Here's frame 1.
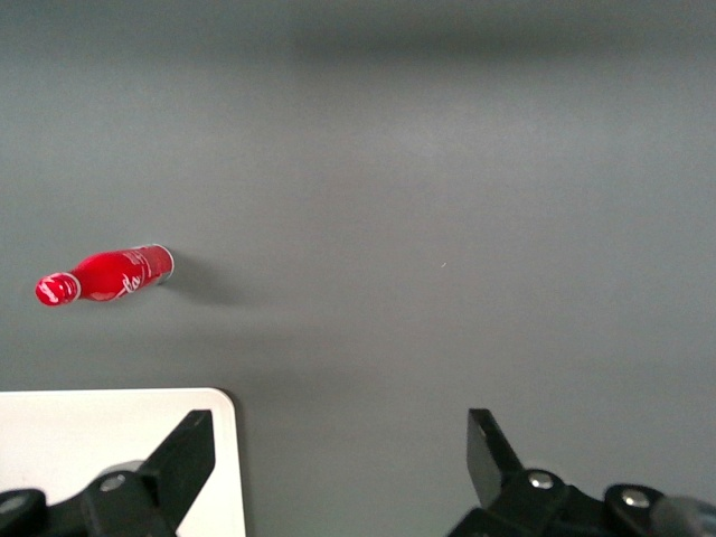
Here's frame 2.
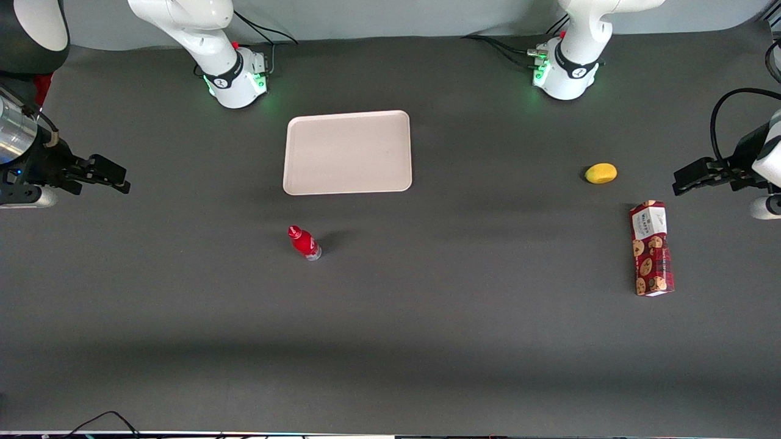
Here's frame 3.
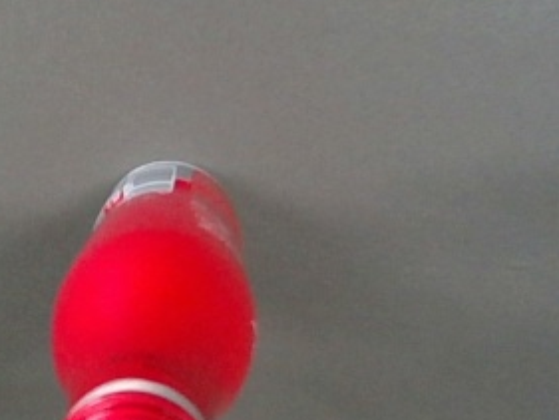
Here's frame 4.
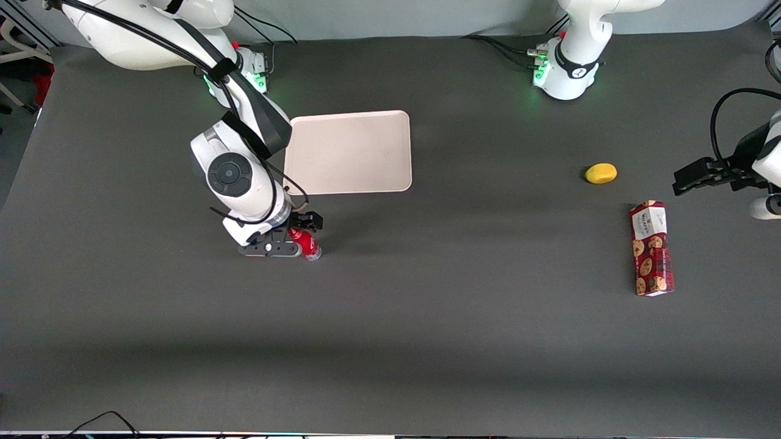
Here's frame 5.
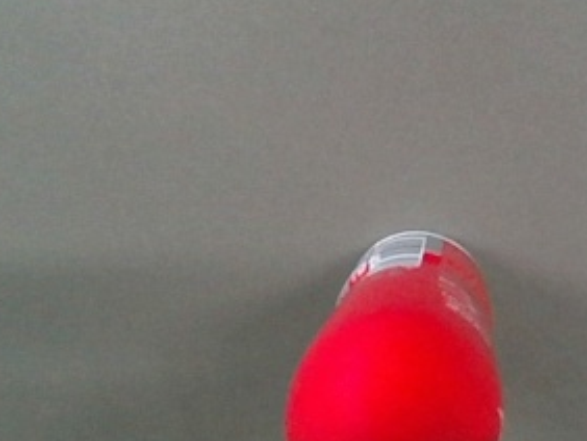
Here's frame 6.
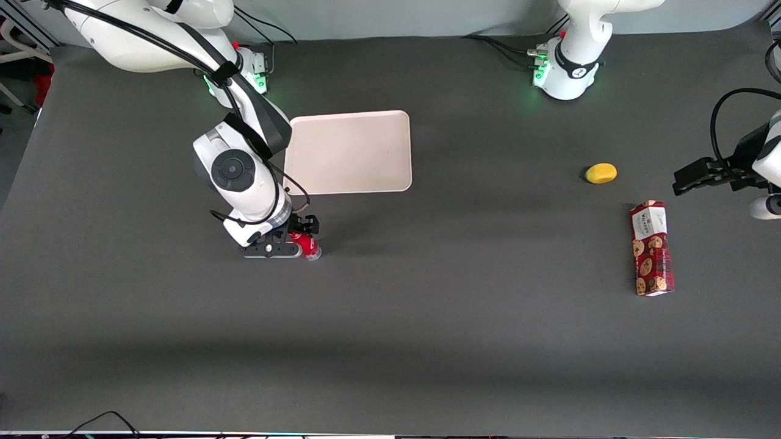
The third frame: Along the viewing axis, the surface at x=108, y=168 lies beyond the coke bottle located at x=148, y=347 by 0.136 m.
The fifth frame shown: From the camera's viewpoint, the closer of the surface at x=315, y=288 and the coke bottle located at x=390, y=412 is the coke bottle located at x=390, y=412.
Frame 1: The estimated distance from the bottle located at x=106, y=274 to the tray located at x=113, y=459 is 0.320 m.
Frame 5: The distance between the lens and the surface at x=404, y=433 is 0.147 m.
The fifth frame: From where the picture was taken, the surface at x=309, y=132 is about 0.288 m away.
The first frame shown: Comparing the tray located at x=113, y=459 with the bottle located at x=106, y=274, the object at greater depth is the tray.
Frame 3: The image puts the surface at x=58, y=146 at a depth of 0.278 m.
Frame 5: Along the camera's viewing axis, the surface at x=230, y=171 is 0.295 m out.
